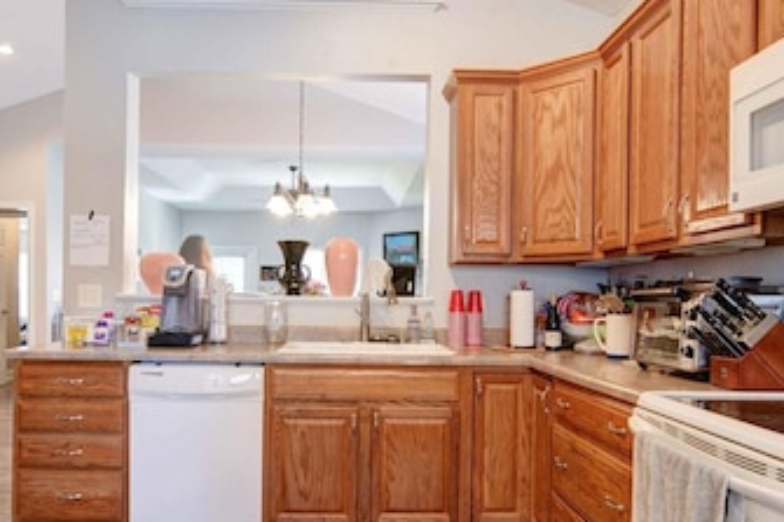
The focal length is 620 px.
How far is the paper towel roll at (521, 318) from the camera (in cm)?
306.8
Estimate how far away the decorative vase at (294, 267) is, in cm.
405.1
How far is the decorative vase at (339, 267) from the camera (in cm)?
396.5
